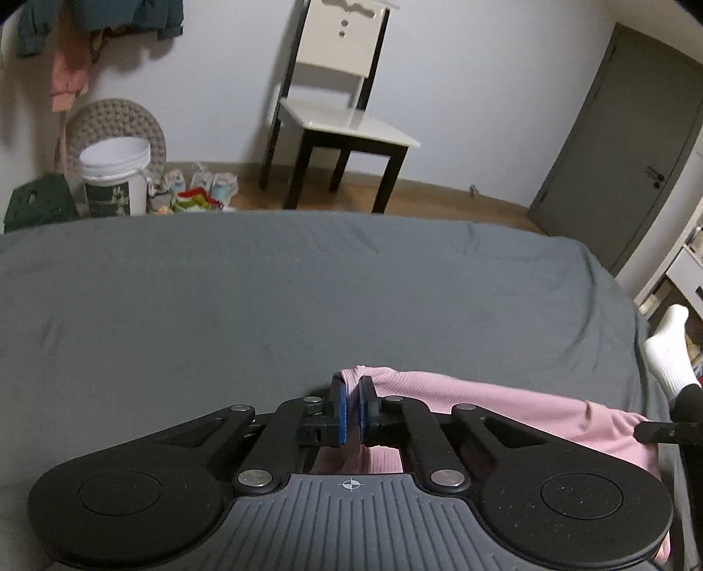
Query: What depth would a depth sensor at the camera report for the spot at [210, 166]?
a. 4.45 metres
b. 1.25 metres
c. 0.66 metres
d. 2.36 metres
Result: b. 1.25 metres
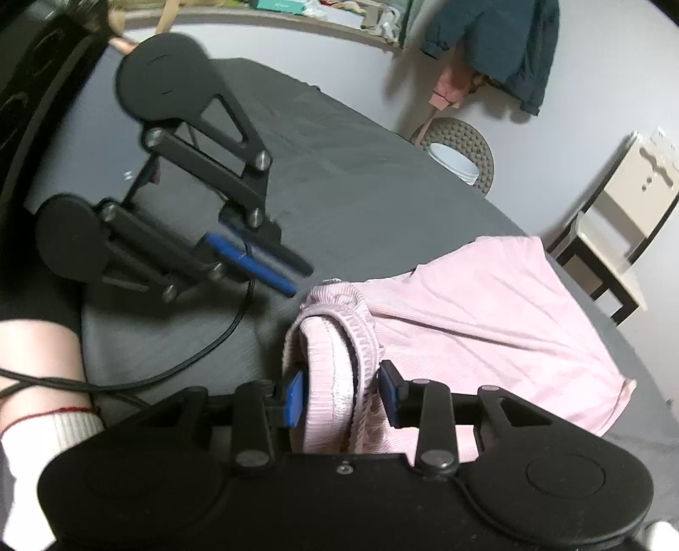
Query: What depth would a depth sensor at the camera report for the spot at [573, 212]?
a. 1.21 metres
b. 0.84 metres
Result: a. 1.21 metres
